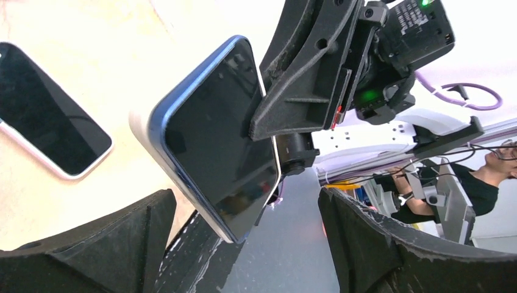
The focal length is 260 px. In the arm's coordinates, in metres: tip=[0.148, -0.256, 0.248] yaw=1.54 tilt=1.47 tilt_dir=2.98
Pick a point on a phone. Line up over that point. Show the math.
Phone: pixel (46, 121)
Spot straight below the gripper: (224, 200)
Gap right in the picture ≈ -0.071 m
Gap up in the picture ≈ 0.116 m
Picture right, in the arm's axes = (cos(yaw), sin(yaw)) = (cos(1.54), sin(1.54)) = (0.031, 1.000)
Picture up, in the arm's axes = (-sin(yaw), cos(yaw)) = (-1.000, 0.031)
Move = gap right × picture right + gap up × picture up = -0.071 × (0.031, 1.000) + 0.116 × (-1.000, 0.031) = (-0.118, -0.067) m
Target = tip + move = (0.148, -0.256) + (-0.118, -0.067) = (0.030, -0.323) m
Length of the move = √((-0.118)² + (-0.067)²) = 0.136 m
Lined up before moving (within 0.02 m)? 0.136 ≥ 0.02, so no
